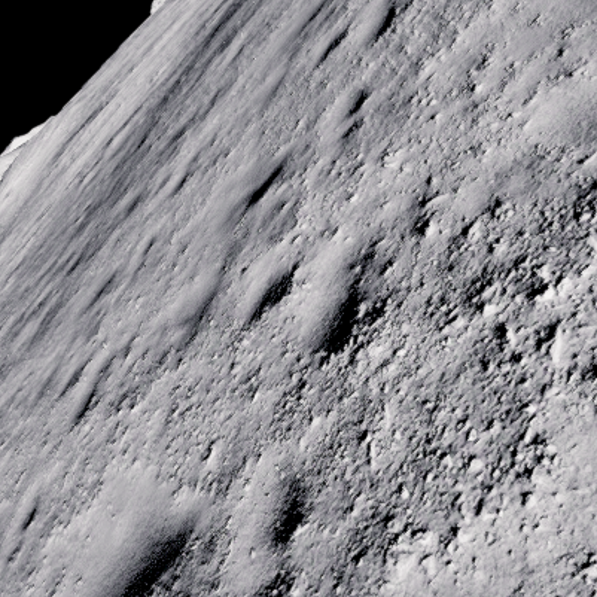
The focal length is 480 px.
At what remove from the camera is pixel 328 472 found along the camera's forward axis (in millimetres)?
2792

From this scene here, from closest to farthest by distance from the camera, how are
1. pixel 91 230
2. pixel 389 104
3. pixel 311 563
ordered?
pixel 311 563 < pixel 389 104 < pixel 91 230

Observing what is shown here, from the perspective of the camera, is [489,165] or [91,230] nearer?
[489,165]

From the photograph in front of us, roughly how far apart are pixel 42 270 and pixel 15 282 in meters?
3.33

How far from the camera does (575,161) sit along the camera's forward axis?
282 centimetres

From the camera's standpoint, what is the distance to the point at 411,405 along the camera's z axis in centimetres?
266

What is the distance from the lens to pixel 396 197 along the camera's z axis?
381cm

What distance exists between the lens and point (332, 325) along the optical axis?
351 centimetres

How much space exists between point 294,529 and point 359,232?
2.28 meters

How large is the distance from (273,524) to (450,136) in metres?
3.08

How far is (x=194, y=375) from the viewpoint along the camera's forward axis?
4486mm

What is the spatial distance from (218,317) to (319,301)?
1.40 metres

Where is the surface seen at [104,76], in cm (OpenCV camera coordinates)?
(-1344, -1518, 3431)

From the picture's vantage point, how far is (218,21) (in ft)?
52.8

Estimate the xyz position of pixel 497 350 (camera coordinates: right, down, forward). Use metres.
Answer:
(1.04, 0.28, 2.49)

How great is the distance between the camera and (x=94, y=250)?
33.8 feet

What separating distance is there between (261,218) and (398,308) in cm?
261

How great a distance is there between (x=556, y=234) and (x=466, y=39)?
2544 millimetres

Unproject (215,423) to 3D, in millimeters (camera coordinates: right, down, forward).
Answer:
(-690, 1044, 3850)

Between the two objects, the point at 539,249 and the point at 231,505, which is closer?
the point at 539,249

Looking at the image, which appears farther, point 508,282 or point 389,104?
point 389,104

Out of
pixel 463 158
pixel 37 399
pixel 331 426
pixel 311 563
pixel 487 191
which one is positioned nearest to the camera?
pixel 311 563

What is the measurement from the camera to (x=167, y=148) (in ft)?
34.9
